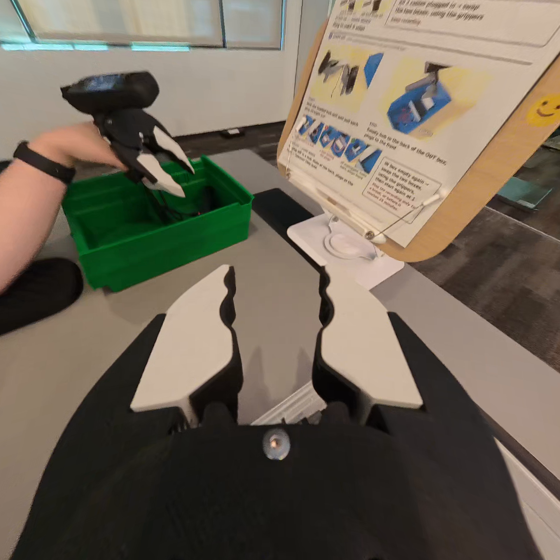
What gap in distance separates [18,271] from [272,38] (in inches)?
136.51

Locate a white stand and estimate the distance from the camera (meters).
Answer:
(348, 251), 0.491 meters

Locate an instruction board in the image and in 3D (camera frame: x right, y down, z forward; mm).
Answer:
(424, 121), at (167, -183, 271)

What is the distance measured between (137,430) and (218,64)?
3298 mm

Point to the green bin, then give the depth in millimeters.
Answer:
[157,242], 371 millimeters

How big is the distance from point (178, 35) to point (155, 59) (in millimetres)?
322

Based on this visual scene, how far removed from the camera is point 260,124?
125.83 inches

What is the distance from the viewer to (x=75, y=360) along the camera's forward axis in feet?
1.055

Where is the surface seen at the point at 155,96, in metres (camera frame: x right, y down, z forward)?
(-0.161, -0.237, 0.303)

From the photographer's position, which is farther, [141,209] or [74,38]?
[74,38]

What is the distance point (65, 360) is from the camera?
321mm

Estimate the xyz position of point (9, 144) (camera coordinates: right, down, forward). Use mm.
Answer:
(-2211, -1107, 1920)

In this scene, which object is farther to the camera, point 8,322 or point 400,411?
point 8,322

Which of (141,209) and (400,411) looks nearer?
(400,411)

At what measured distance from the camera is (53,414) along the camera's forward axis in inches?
11.02

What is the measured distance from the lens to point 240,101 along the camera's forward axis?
274.1cm

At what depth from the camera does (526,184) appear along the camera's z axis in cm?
240.6

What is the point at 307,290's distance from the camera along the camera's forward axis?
43.1 centimetres

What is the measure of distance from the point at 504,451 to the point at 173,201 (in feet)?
2.130

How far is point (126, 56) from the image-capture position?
1998 mm
